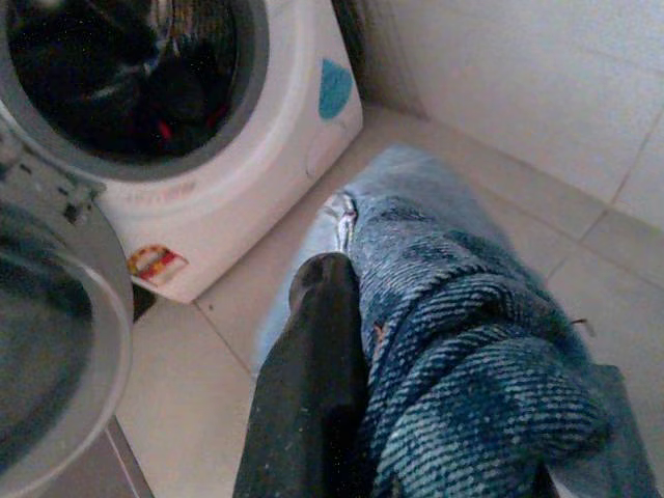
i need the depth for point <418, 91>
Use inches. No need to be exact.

It's roughly 33 inches from the lens.

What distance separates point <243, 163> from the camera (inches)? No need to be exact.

26 inches.

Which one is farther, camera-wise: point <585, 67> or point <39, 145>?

Point <585, 67> is further away.

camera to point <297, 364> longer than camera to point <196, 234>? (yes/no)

No

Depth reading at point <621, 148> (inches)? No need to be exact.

About 22 inches.

